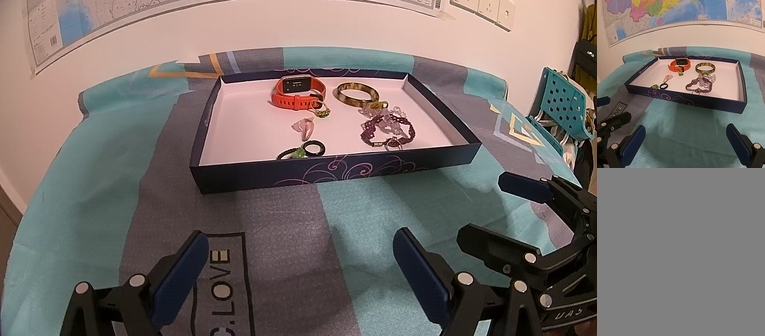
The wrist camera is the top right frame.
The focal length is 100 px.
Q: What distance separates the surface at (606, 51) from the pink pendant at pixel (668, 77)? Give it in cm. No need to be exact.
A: About 77 centimeters
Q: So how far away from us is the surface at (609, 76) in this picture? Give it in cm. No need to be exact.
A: About 43 centimeters
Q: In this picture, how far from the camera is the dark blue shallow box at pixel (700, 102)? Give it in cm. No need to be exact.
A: About 18 centimeters
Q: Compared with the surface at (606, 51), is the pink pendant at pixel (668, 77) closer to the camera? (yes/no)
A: Yes
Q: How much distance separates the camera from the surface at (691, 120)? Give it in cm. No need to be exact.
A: About 16 centimeters
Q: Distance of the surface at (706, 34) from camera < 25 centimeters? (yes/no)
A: No
